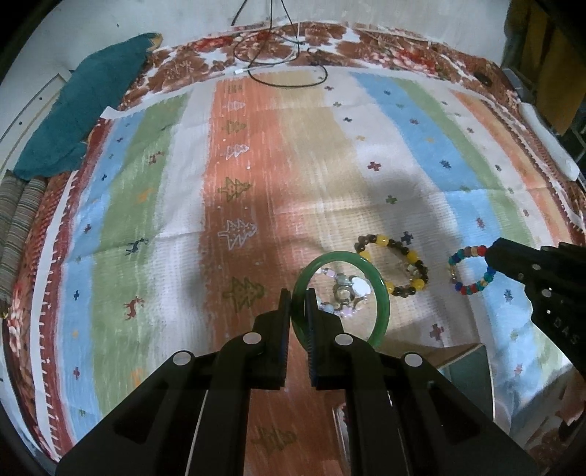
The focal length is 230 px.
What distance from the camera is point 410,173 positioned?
0.937ft

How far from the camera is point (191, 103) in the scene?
14.46 inches

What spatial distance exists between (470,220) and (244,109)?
16.11 inches

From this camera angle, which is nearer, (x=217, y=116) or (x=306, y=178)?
(x=306, y=178)

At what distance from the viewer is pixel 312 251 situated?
236 mm

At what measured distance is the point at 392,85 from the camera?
1.374 feet

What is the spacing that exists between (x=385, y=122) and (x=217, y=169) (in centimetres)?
29.3

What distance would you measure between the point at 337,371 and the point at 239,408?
0.115 feet

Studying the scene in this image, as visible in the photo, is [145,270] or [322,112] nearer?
[145,270]

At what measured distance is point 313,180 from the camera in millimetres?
277

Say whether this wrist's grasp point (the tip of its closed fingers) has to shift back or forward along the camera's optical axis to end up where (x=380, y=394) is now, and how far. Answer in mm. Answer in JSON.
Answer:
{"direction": "back", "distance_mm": 80}

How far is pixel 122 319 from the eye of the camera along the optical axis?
0.635ft

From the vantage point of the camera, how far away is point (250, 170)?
28.2cm

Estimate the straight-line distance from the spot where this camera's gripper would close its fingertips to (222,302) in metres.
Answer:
0.108

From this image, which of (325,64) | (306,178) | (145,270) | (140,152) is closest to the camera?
(145,270)

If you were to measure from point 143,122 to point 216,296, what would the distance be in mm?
433

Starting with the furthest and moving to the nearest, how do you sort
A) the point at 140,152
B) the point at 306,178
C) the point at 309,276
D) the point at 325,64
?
the point at 325,64 > the point at 140,152 > the point at 306,178 > the point at 309,276

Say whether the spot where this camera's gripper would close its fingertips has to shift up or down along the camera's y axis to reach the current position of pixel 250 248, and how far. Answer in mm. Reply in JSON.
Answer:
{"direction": "up", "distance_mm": 28}

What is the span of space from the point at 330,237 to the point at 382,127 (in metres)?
0.239

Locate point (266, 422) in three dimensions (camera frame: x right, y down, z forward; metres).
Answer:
(-0.027, 0.164, 0.154)

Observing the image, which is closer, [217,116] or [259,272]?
[259,272]

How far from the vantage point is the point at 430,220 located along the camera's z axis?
0.251 m

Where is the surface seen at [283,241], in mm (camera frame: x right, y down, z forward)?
(-14, 0, 240)

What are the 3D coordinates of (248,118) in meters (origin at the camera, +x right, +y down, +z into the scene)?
(-0.081, -0.209, 0.334)

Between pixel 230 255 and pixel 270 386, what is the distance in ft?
0.587

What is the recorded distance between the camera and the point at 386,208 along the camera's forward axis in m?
0.260

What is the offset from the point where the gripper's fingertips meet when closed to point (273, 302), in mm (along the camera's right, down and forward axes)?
(-22, 24, 80)
